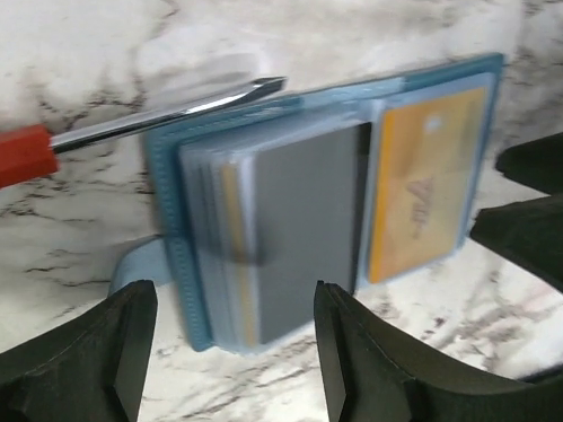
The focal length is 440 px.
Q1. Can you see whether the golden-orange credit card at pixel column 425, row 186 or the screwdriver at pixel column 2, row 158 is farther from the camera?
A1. the golden-orange credit card

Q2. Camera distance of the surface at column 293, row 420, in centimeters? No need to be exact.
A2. roughly 26 cm

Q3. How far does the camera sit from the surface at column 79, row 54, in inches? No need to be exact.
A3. roughly 5 in

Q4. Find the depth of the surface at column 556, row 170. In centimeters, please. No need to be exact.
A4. roughly 22 cm

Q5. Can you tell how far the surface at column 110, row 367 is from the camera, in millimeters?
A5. roughly 98 mm

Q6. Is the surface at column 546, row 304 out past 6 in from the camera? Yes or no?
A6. yes

